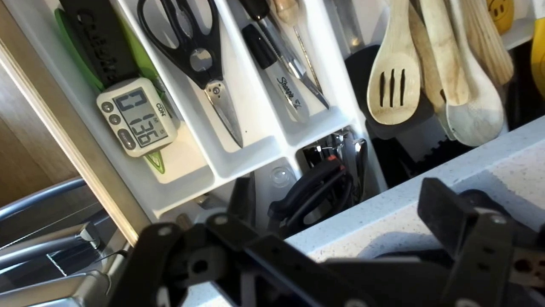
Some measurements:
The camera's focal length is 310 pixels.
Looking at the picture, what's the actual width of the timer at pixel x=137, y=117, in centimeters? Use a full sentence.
Width-wise, the timer at pixel x=137, y=117 comes in at 6.4 cm.
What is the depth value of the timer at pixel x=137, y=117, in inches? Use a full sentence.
Seen from the camera, the timer at pixel x=137, y=117 lies at a depth of 14.1 in.
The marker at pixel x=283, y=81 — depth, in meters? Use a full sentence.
The camera sees the marker at pixel x=283, y=81 at a depth of 0.383 m.
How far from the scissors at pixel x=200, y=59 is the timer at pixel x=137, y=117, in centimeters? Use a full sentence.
The distance separating the timer at pixel x=137, y=117 and the scissors at pixel x=200, y=59 is roughly 9.7 cm.
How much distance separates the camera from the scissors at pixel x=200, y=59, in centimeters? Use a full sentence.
The range from the camera to the scissors at pixel x=200, y=59 is 36.1 cm.
